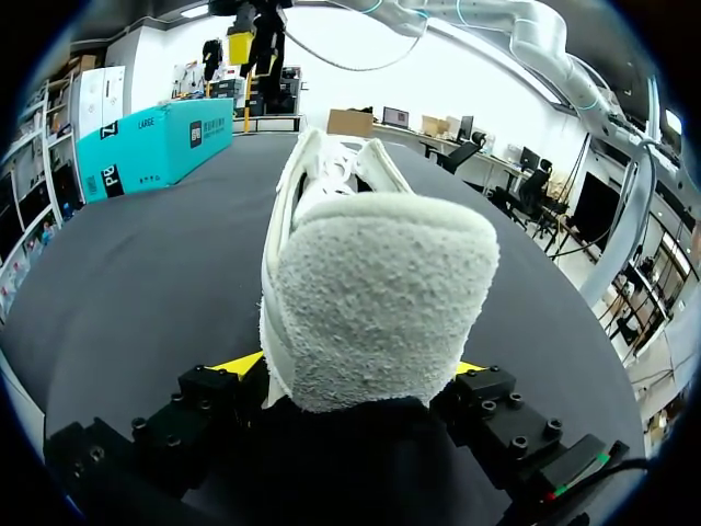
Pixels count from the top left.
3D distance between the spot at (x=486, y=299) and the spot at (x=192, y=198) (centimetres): 39
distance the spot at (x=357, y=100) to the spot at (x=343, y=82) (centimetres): 31
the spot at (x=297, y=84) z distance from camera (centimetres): 195
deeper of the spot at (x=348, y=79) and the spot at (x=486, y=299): spot at (x=348, y=79)
